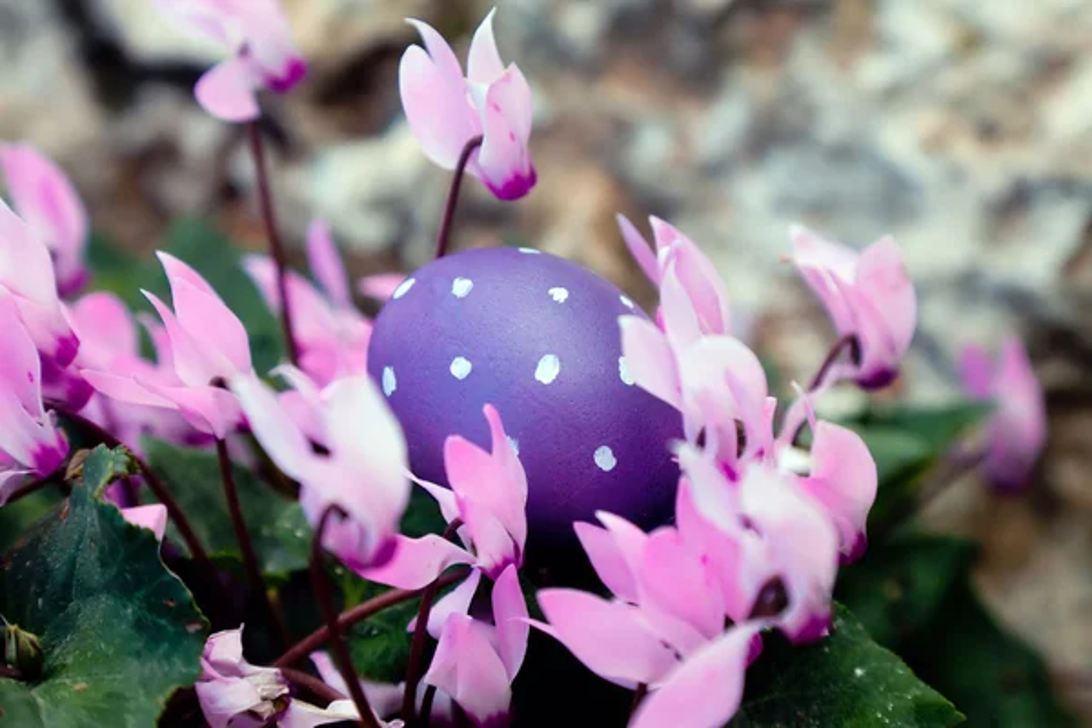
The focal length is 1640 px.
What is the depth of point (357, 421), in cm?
20.8
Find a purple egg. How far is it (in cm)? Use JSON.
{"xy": [528, 383], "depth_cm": 26.2}
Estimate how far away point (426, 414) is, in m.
0.27
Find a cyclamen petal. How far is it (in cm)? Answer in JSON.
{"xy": [470, 110], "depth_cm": 27.8}
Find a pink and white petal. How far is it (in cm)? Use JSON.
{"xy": [843, 483], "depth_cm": 24.3}
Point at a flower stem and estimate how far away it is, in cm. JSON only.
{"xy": [273, 237], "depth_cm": 32.7}
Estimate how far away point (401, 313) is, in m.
0.28
